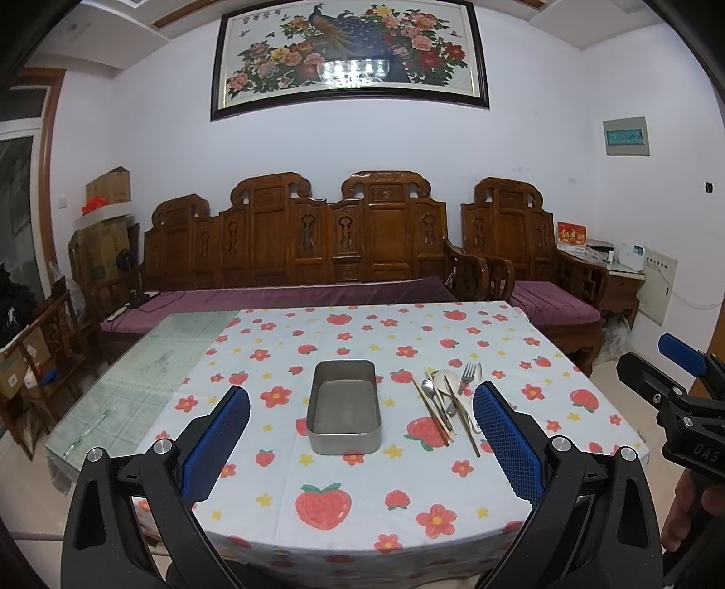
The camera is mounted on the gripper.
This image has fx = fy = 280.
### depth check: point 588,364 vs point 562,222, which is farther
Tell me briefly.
When point 588,364 and point 562,222 are compared by camera distance, the farther is point 562,222.

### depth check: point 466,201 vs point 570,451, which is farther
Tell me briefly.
When point 466,201 and point 570,451 are compared by camera distance, the farther is point 466,201.

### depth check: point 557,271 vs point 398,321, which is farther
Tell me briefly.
When point 557,271 and point 398,321 are compared by camera distance, the farther is point 557,271.

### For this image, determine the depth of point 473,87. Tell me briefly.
The depth of point 473,87 is 1.26 m.

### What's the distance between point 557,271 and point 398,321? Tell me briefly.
Between point 557,271 and point 398,321, the distance is 1.38 m.

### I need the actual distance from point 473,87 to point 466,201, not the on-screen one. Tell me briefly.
The real-world distance between point 473,87 and point 466,201 is approximately 0.82 m.

